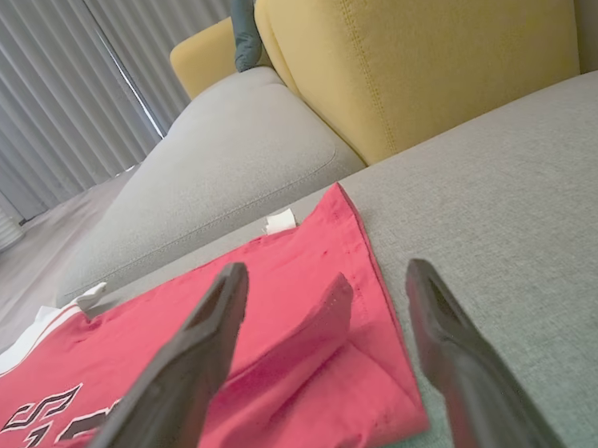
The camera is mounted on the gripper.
### which is deeper the yellow back cushion at (417, 27) or the hem at (331, 315)
yellow back cushion

### I want the one farther from the camera, the point at (523, 284) or the point at (198, 111).
point at (198, 111)

### Estimate the distance between the camera and the point at (178, 155). (Unit: cm) Leave out the unit.
97.1

